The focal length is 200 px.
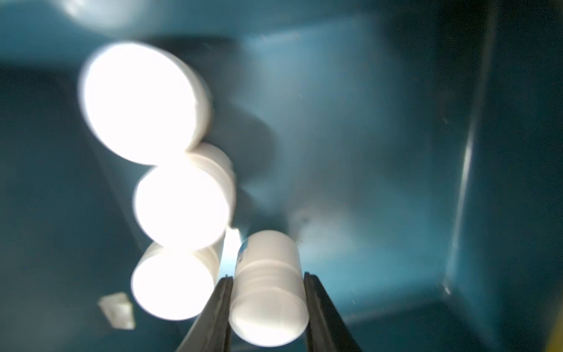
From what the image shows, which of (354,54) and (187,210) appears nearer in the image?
(187,210)

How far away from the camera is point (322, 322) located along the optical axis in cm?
7.2

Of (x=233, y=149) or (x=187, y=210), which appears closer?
(x=187, y=210)

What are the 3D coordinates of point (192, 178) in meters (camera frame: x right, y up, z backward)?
(-0.030, -0.001, -0.066)

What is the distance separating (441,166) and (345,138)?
0.064m

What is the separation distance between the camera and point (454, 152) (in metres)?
0.125

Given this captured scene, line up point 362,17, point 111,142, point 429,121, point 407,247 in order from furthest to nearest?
1. point 407,247
2. point 429,121
3. point 362,17
4. point 111,142

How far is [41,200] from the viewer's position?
68 mm

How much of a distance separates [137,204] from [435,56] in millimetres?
144

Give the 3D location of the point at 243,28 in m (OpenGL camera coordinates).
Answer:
(-0.016, 0.056, -0.083)

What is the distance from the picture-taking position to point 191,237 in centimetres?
7.1

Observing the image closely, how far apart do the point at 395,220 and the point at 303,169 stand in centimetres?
7.1

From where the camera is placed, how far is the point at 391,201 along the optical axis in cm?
12.9

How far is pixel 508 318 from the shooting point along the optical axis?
123mm

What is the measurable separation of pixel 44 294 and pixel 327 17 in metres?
0.144

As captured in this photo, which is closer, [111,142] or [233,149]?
[111,142]

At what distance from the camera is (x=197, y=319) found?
66 millimetres

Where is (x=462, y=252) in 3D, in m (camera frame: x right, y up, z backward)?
(0.120, -0.048, -0.144)

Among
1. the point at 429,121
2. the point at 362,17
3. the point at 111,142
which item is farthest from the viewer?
the point at 429,121

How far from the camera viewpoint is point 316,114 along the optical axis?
0.103 meters

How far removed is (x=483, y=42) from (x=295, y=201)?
11.9 centimetres

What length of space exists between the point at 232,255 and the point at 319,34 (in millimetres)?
116

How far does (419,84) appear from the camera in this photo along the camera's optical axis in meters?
0.107
